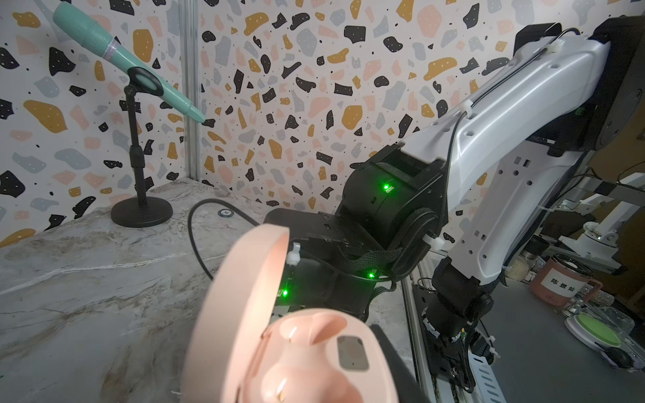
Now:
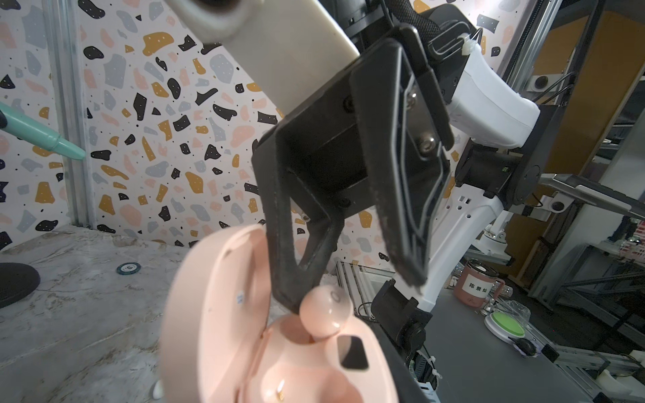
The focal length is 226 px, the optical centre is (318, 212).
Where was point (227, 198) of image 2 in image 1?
[300, 165]
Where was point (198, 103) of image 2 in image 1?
[283, 76]
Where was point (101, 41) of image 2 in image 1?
[215, 26]
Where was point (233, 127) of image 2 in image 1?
[311, 98]
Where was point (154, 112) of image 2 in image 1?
[249, 86]
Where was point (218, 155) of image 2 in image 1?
[296, 125]
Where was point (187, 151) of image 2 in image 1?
[272, 121]
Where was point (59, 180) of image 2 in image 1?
[181, 142]
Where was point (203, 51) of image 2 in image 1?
[291, 27]
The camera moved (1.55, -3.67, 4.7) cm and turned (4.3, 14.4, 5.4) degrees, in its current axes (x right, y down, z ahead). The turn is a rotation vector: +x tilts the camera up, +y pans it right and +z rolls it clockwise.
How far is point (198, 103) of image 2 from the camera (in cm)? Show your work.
Match in image 1: (283, 76)
Lens distortion: small, but non-square pixels can throw off triangulation
Estimated depth ≈ 57.1 cm
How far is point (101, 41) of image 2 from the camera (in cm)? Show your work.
Match in image 1: (215, 26)
Lens distortion: small, but non-square pixels can throw off triangulation
Estimated depth ≈ 51.0 cm
